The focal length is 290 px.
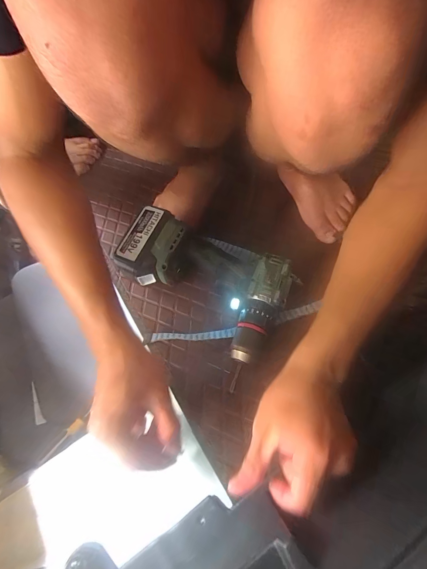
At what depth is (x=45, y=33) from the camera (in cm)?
14.8

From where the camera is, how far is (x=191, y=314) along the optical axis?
1.425ft

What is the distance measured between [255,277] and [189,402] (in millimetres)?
189

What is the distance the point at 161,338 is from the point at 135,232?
15.7cm

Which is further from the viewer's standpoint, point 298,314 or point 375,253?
point 298,314

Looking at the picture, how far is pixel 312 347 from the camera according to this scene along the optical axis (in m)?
0.289

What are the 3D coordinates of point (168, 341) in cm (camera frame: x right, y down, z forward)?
(-6.4, 8.2, 41.2)

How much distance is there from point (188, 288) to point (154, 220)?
115 millimetres

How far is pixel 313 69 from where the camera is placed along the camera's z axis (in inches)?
6.05

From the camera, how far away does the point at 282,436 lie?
255mm

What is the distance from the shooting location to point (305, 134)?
7.14 inches

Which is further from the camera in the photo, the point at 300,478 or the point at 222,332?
the point at 222,332

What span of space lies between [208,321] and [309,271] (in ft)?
0.777

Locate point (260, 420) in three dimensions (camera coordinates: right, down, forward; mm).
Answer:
(45, 130, 274)

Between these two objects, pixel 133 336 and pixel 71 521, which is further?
pixel 71 521

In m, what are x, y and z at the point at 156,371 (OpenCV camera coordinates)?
(-0.056, 0.086, 0.285)

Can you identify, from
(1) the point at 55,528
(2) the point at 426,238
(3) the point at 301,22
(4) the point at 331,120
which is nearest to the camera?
(3) the point at 301,22

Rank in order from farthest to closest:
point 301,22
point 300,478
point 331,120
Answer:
point 300,478 → point 331,120 → point 301,22

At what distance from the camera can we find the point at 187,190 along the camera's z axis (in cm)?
51.5

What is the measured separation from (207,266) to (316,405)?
0.776ft

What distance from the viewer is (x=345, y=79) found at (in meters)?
0.152

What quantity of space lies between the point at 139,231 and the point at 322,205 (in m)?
0.307

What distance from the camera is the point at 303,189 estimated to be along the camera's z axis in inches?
19.60
